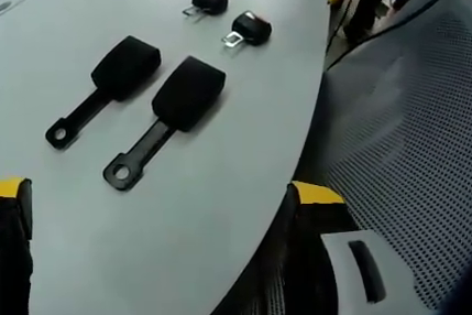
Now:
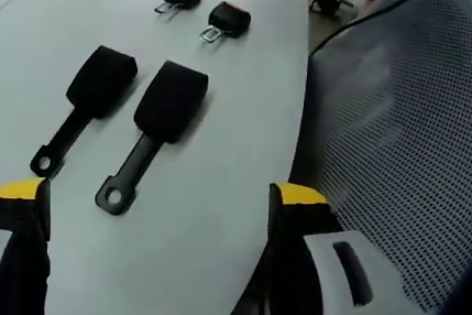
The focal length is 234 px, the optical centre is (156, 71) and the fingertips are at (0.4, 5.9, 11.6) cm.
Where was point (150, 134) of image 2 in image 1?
[164, 121]
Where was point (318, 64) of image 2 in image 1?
[332, 77]
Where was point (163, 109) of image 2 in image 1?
[180, 99]
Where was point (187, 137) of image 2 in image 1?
[200, 127]
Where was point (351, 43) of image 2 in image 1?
[364, 57]
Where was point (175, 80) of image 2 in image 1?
[194, 74]
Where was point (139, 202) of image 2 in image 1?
[145, 181]
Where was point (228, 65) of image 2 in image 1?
[246, 69]
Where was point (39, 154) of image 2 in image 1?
[56, 125]
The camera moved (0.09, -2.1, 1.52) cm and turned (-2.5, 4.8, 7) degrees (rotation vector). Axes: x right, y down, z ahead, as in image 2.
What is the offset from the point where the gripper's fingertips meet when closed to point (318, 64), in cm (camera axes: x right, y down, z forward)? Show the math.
In image 1: (332, 77)
Lens distortion: too large to triangulate
Depth by eye ≈ 25.6 cm
Right of the camera ≈ 21.3 cm
Down from the camera ≈ -1.0 cm
From the fingertips = (right, down, depth) - fingertips = (21.3, -1.0, 25.6) - (0.4, 5.9, 11.6) = (20.9, -6.9, 14.0) cm
Between the fingers? no
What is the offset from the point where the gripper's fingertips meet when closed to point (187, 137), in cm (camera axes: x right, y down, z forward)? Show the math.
In image 1: (200, 127)
Lens distortion: small
Corrected for the turn = (200, 127) rotated by (2.5, -4.8, -7) degrees = (185, 111)
Shift in y = 111 - 137 = -26 px
Pixels from centre = 111 - 71 = 40 px
Depth = (focal length × move down - pixels from centre × move ahead) / shift = (234 × (-2.1) - 40 × 1.52) / (-26) = (-491.4 - 60.8) / (-26) = -552.2 / (-26) = 21.2 cm
Right of the camera ≈ 2.9 cm
Down from the camera ≈ 6.1 cm
From the fingertips = (right, down, depth) - fingertips = (2.9, 6.1, 21.2) - (0.4, 5.9, 11.6) = (2.5, 0.2, 9.6) cm
Between the fingers? no
